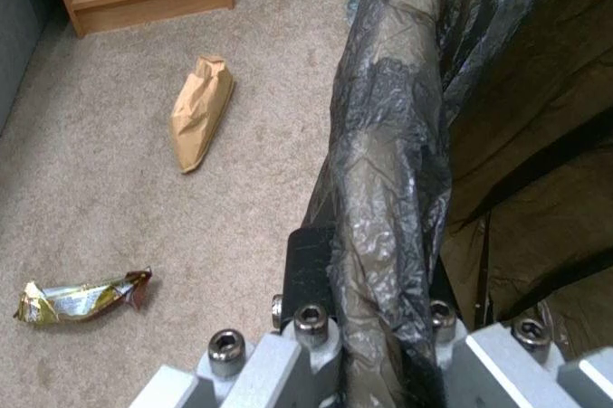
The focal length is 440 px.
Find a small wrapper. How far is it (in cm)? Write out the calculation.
Location: (54, 305)
Opposite edges: (18, 305), (143, 291)
Size in pixels = √((143 − 18)² + (305 − 291)²) = 126 px
Physical size ≈ 16.5 cm
Distance from the camera = focal length × physical size / size in pixels = 440 × 16.5 / 126 = 57.6 cm
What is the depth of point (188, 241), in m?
0.671
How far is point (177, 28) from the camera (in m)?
1.029
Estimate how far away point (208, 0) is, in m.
1.054
